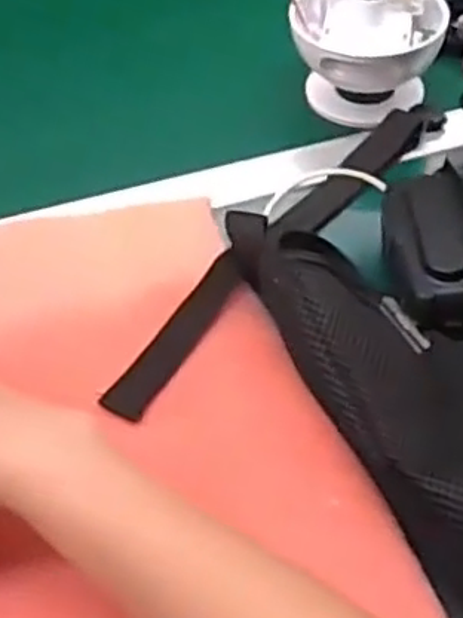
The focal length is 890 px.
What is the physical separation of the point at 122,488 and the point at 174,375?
10.6 cm

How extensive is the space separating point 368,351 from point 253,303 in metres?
0.095

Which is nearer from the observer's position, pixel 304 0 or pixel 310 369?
pixel 310 369

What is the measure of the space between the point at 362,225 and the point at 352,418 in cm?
19.3

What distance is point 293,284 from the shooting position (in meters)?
0.477

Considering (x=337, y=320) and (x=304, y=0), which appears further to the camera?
(x=304, y=0)

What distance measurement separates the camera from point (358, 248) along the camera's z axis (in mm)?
588

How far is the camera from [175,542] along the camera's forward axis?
410 millimetres

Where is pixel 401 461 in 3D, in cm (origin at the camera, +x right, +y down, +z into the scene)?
(8.0, 7.0, 43.2)

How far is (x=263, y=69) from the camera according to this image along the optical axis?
1.105 m

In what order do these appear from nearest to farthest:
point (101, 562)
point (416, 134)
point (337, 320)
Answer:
point (101, 562)
point (337, 320)
point (416, 134)

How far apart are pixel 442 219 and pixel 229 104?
0.662 metres

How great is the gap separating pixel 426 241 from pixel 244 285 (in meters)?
0.115

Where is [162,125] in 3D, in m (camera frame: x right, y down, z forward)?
(-0.087, -0.231, 1.121)

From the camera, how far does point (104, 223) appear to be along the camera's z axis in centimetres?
59.3

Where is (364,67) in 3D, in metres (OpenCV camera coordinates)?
(0.096, -0.174, 0.626)

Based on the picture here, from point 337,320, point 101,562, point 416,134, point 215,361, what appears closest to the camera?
point 101,562

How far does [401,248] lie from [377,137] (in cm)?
14.9

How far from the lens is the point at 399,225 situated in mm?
520

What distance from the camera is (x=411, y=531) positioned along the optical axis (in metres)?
0.432

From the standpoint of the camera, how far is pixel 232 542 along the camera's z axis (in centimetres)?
40.9

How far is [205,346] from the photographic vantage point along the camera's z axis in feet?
1.715
